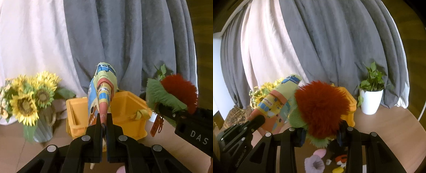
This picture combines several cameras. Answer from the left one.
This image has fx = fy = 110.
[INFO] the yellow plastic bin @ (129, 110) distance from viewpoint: 0.501 m.
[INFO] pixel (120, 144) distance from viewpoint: 0.077 m.
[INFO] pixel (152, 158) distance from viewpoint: 0.062 m.
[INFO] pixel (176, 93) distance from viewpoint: 0.139 m.
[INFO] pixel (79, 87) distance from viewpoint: 0.542 m.
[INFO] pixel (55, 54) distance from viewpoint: 0.403 m.
